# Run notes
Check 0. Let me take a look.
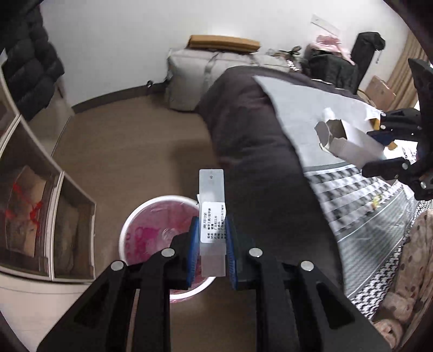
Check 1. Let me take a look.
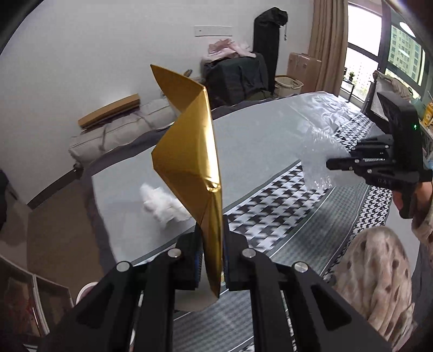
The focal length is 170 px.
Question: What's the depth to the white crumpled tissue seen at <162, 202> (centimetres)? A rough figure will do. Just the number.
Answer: 31

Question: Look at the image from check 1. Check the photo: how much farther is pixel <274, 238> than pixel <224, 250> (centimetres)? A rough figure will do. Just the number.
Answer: 21

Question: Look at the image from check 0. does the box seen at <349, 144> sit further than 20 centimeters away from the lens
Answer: No.

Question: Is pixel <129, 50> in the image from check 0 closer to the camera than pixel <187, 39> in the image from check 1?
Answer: Yes.

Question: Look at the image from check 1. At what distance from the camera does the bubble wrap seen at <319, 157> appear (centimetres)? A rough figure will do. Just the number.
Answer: 21

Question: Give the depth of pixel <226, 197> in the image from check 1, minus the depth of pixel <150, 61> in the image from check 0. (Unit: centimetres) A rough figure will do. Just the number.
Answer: -49

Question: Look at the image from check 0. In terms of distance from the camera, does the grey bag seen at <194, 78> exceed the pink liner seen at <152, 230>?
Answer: Yes.

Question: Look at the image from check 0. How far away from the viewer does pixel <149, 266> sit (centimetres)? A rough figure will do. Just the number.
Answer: 7

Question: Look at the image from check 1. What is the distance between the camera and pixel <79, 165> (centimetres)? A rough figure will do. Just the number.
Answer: 73

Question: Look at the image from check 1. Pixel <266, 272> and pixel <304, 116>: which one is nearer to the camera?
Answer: pixel <266, 272>

